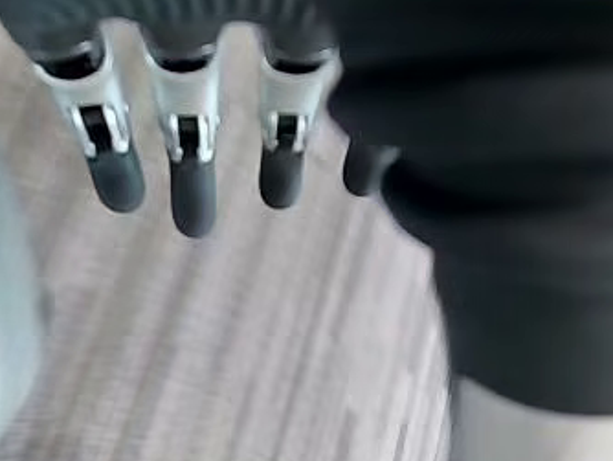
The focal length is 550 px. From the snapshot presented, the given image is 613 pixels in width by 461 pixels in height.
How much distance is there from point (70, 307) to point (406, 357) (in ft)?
1.931

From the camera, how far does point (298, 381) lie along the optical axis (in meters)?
0.794

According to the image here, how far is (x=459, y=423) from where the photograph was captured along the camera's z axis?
77 mm

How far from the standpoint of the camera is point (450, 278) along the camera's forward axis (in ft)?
0.214

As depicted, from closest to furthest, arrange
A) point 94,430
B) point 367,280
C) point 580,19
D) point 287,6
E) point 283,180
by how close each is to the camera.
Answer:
point 580,19, point 287,6, point 283,180, point 94,430, point 367,280

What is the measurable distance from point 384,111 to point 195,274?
670 mm

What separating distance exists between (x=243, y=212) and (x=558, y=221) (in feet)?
2.420

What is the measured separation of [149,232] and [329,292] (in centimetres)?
31.1

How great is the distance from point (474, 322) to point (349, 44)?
0.111ft

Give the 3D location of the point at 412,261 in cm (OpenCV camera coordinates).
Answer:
(18.5, 5.8, 101.8)

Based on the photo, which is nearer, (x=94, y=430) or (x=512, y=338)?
(x=512, y=338)

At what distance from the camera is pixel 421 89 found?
61mm

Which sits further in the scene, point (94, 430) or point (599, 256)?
point (94, 430)

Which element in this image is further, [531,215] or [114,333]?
[114,333]

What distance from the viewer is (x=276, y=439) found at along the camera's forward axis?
748 mm

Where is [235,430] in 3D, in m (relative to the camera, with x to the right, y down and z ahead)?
(-0.093, 0.265, 0.707)

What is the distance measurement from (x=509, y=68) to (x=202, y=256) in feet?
2.258

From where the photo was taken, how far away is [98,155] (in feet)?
0.566

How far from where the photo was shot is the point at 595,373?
0.063 metres

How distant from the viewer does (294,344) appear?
2.630 feet

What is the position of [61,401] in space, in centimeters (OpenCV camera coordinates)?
(-26.9, 18.5, 56.8)

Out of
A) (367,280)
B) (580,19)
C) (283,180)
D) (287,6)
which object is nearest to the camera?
(580,19)

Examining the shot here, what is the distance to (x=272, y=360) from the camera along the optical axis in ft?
2.525
